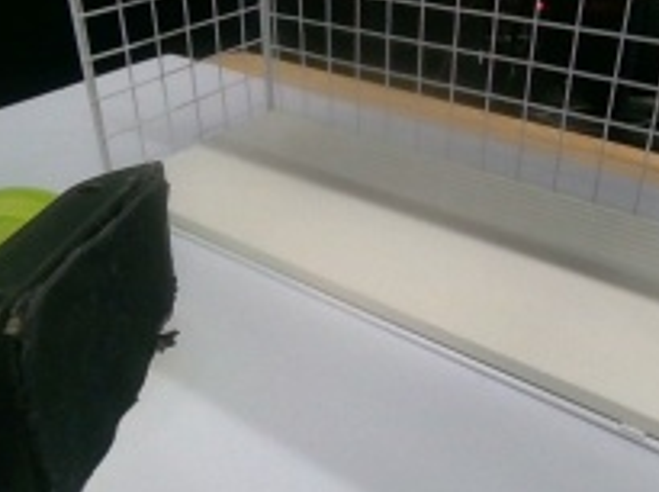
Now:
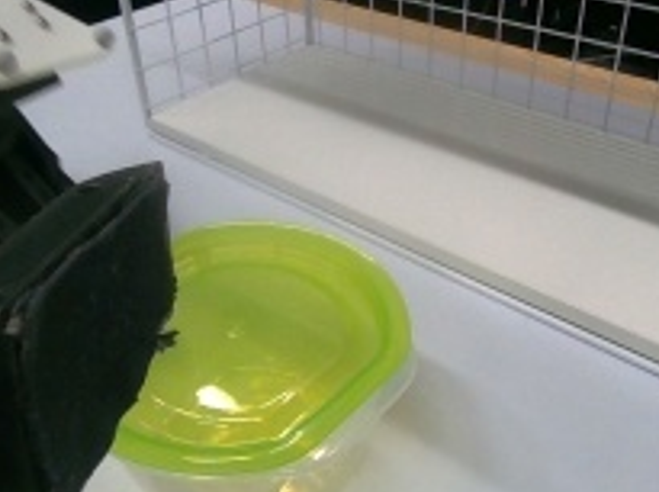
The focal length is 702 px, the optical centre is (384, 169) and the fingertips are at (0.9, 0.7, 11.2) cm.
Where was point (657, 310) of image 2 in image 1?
[606, 365]
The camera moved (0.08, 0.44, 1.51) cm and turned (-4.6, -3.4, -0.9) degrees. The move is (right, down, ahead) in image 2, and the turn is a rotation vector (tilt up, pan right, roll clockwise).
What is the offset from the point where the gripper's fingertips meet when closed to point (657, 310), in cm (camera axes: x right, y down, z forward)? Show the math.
Match in image 1: (606, 365)
Lens distortion: small
Corrected for the turn = (606, 365) rotated by (4.6, 3.4, 0.9) degrees = (645, 313)
Parallax in x = 645 - 657 = -12 px
Pixels from centre = 645 - 384 = 261 px
Depth = (focal length × move right - pixels from centre × move ahead) / parallax = (702 × 0.08 - 261 × 1.51) / (-12) = (56.16 - 394.11) / (-12) = -337.95 / (-12) = 28.2 cm
Right of the camera = (x - centre x) × depth / focal length = (657 - 384) × 28.2 / 702 = 11.0 cm
Down from the camera = (y - centre y) × depth / focal length = (310 - 169) × 28.2 / 702 = 5.7 cm
Offset = (right, down, depth) - fingertips = (11.0, 5.7, 28.2) - (0.9, 0.7, 11.2) = (10.1, 5.0, 17.0) cm
Between the fingers? no
